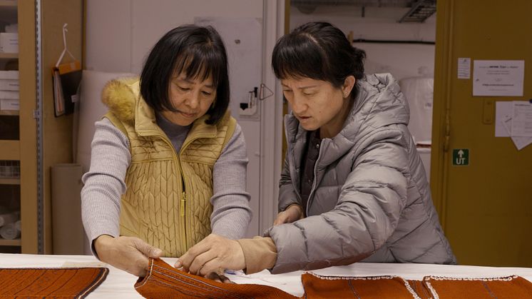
<question>At what distance from the camera does the gray knit sweater at [120, 161] appear in meters? Format: JSON</question>
<answer>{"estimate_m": 2.08}</answer>
<question>Tell me the distance from the camera to the cream quilted vest at [165, 173]. Report lengths in meters. Format: JSON</question>
<answer>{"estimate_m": 2.17}</answer>
<question>How far away does the spot at pixel [382, 113] sit from the point where this was shot in meters? Format: JSON</question>
<answer>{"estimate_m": 2.03}</answer>
<question>Let me know the depth of the spot at pixel [202, 68]. Report lengths in meters. Format: JSON</question>
<answer>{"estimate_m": 2.08}</answer>
<question>Estimate the camera's range to the spot at pixel [337, 241]. Report lengths in meters. Format: JSON</question>
<answer>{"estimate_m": 1.83}</answer>
